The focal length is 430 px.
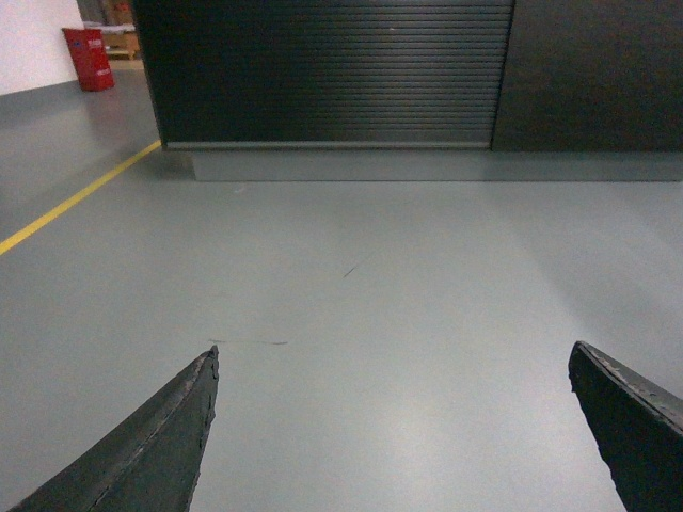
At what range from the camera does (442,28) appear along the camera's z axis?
1487 millimetres

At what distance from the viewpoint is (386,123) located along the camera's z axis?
1659mm

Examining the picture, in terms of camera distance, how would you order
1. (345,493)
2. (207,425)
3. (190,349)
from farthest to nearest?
1. (190,349)
2. (345,493)
3. (207,425)

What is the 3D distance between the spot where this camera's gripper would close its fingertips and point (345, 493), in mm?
662

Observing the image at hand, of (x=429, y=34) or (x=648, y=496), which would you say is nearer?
(x=648, y=496)

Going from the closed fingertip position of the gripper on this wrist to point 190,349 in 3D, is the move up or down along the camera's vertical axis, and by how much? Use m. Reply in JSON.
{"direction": "down", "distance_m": 0.167}

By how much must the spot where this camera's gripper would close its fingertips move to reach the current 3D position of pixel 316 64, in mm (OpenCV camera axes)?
(-128, -752, 1460)

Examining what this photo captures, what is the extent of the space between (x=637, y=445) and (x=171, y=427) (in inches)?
3.29

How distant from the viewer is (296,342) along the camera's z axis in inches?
38.34

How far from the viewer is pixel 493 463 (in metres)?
0.71

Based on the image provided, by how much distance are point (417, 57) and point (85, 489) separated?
5.542ft

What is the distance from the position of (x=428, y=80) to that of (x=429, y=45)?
116 millimetres

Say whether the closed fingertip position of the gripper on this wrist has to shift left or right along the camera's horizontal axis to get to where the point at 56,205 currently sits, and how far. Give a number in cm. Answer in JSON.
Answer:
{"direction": "left", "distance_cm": 114.9}

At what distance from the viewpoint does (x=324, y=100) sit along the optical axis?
162.5 cm

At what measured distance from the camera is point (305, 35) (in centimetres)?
151.6

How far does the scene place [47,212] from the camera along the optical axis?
1.61 metres

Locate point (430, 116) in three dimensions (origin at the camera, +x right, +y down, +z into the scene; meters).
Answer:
(0.311, -0.565, 1.640)

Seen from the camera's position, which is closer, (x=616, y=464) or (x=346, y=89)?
(x=616, y=464)

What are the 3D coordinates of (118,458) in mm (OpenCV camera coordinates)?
(-37, 31, 69)

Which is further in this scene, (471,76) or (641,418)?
(471,76)

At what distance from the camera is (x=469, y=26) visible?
1480mm

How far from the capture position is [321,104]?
1.63m

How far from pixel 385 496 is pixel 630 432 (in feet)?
2.22

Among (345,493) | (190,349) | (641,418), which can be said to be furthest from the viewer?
(190,349)

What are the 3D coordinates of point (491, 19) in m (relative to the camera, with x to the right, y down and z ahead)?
(0.487, -0.840, 1.467)

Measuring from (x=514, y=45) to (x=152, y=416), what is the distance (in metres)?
1.73

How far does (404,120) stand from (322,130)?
32.0 centimetres
